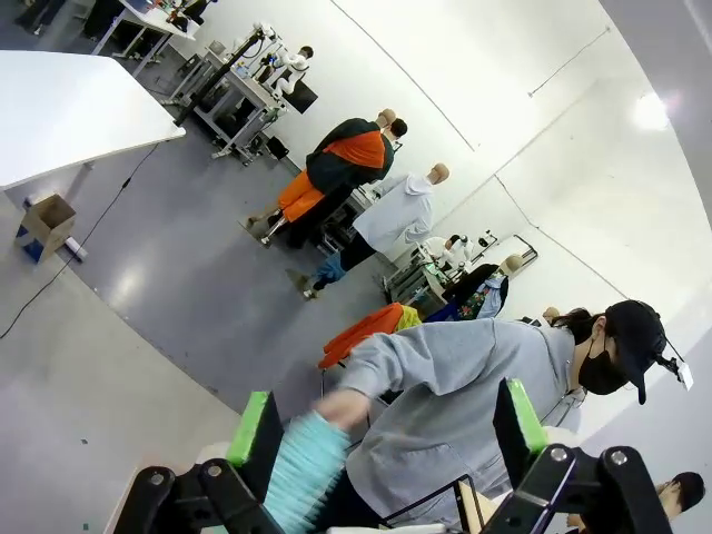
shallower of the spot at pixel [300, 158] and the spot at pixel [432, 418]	spot at pixel [432, 418]
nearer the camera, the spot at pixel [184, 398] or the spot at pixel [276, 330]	spot at pixel [184, 398]
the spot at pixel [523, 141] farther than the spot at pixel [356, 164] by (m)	2.41
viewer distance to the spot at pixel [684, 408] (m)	1.78
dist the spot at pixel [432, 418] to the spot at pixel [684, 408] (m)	2.13
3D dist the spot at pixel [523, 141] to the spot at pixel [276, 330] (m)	5.07
